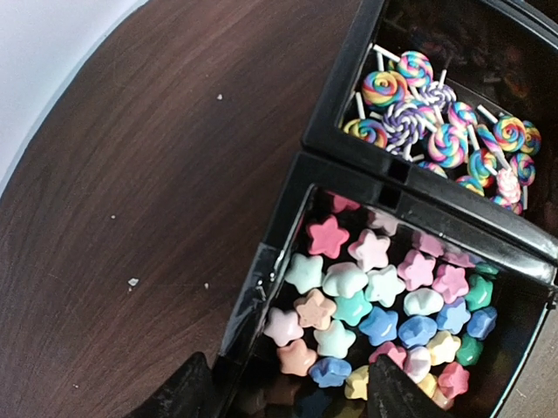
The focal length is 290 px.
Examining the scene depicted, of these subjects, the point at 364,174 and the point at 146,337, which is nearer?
the point at 364,174

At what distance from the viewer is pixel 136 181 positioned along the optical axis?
0.605 feet

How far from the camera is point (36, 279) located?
18.9 cm

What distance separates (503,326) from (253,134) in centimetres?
20.2

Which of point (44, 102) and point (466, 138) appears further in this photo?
point (44, 102)

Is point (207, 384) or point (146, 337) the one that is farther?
point (146, 337)

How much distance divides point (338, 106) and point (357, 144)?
0.016 m

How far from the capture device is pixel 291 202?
0.098 m

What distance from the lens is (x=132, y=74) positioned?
19.0cm

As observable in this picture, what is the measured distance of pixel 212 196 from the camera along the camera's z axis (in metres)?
0.180

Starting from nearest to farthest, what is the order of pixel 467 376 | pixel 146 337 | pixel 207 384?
1. pixel 207 384
2. pixel 467 376
3. pixel 146 337

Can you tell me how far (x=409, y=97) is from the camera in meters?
0.164

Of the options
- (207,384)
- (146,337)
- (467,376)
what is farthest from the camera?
(146,337)

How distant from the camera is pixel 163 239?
0.181 metres

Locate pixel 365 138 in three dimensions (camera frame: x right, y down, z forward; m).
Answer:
(0.044, -0.045, 0.155)

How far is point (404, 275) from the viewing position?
0.506ft

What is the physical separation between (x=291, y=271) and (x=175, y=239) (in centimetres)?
7.8

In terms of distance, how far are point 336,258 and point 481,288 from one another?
3.73 inches

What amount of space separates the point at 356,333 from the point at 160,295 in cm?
12.7

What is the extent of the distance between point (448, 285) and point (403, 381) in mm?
101

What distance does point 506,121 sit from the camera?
15.7cm

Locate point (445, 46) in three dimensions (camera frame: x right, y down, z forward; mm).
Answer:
(102, -110, 147)

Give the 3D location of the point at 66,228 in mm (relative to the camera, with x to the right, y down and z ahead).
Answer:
(-173, 8, 188)
